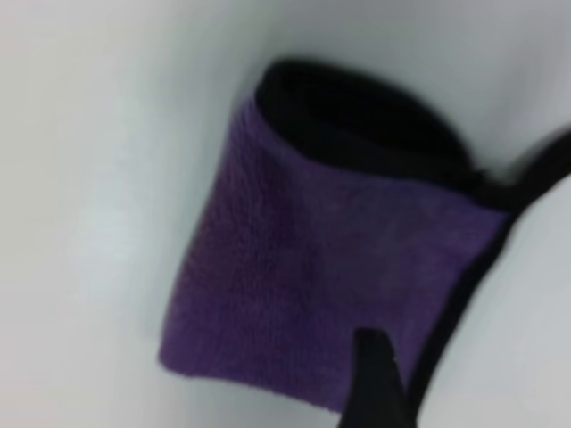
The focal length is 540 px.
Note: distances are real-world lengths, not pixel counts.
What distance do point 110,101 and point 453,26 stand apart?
4.20 inches

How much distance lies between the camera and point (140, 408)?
229mm

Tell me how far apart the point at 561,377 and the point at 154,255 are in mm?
206

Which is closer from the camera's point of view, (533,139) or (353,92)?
(353,92)

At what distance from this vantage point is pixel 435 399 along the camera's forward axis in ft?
0.85

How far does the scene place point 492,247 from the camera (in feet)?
0.68

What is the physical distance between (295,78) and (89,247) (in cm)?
9.0

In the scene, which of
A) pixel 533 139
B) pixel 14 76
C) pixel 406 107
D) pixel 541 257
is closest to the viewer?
pixel 14 76

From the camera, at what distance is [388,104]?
17.2 cm

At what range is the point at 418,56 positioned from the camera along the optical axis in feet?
0.56

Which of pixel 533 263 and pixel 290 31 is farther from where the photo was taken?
pixel 533 263

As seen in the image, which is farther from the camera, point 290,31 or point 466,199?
point 466,199

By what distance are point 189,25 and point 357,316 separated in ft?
0.39

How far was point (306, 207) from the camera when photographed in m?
0.18

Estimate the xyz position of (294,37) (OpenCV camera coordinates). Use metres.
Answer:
(0.004, -0.054, 0.162)

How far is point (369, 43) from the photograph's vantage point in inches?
6.53

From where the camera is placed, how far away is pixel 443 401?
0.26 meters

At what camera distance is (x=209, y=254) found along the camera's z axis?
189 mm

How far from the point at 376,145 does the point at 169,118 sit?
0.219 ft

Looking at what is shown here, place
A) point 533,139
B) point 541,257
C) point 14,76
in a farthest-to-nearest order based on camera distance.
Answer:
point 541,257
point 533,139
point 14,76

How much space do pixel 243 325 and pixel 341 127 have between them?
0.268ft

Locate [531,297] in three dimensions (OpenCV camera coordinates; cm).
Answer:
(10.8, 3.4, 23.7)

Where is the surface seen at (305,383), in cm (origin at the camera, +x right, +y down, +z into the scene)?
(1.0, 6.6, 21.8)
